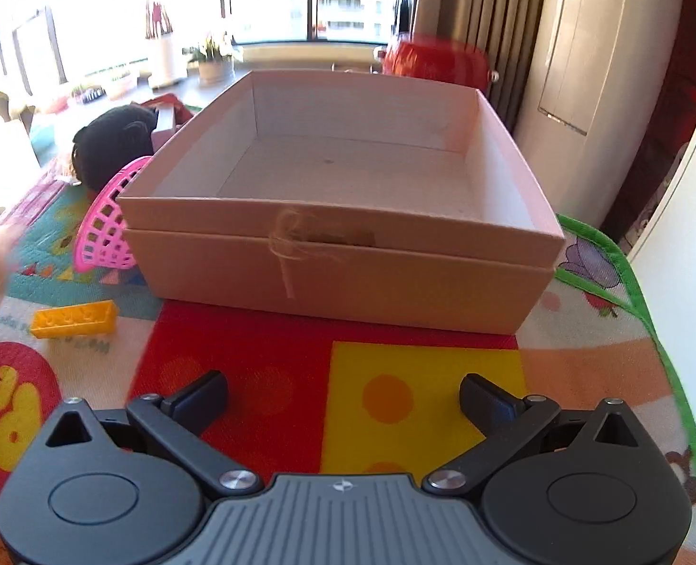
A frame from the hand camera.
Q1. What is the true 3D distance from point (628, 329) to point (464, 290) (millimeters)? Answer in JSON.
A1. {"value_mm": 128}

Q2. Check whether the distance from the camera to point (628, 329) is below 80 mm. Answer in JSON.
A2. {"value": false}

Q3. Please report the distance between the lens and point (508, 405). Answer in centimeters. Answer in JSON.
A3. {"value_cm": 9.0}

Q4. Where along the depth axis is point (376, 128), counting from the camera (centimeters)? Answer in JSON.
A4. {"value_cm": 29.1}

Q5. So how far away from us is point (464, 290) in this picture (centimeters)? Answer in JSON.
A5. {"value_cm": 14.8}

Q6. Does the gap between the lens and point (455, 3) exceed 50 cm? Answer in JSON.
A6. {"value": true}

